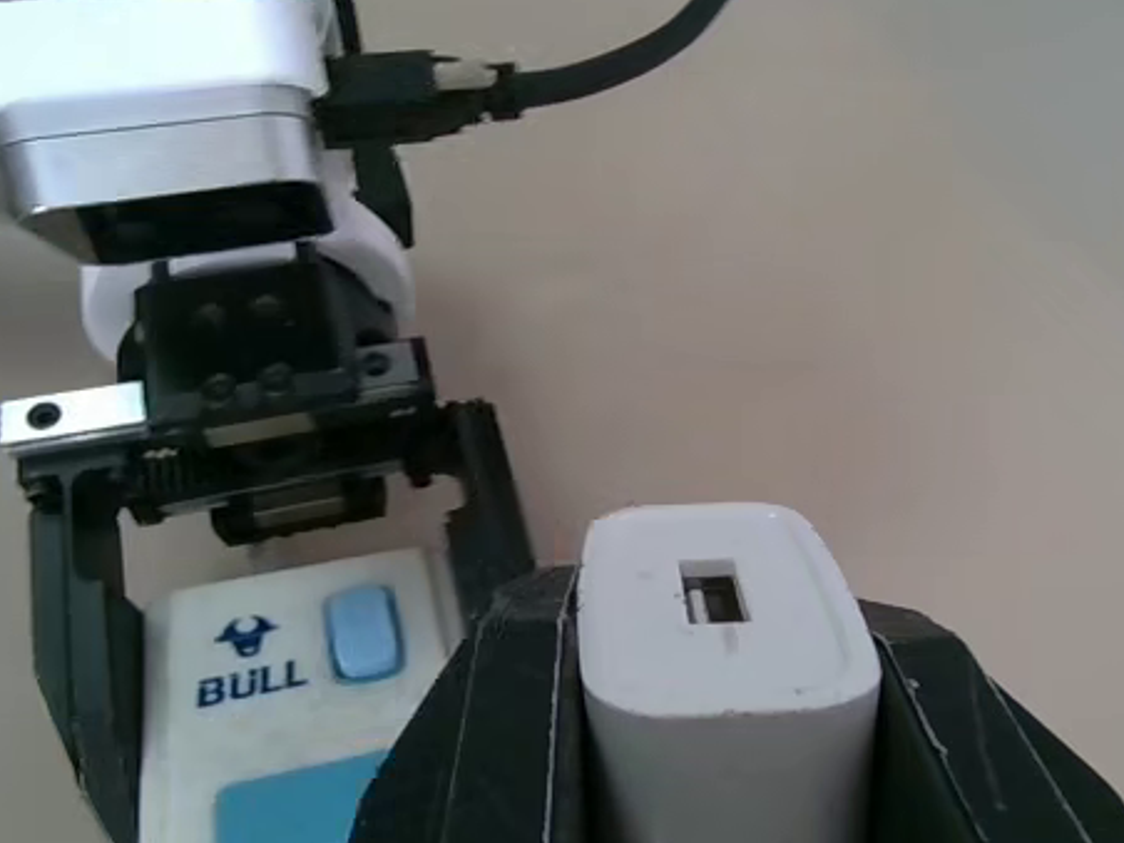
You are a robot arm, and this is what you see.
<question>Which way should I slide the picture under the crop box to centre the blue switch near (361, 617), left or right?</question>
<answer>Right.</answer>
<question>Which side, left or right, should the arm veer to avoid clipping the power strip near (282, 682)?</question>
<answer>Right.</answer>
<question>If the blue switch near (361, 617) tows the white charger near (724, 642) behind it, which way is the pair heading in the image, right or left?</question>
<answer>Left.</answer>
<question>If the photo were rotated 90 degrees counterclockwise, would the white charger near (724, 642) appear above or below the power strip near (282, 682)?</question>
<answer>Above.</answer>
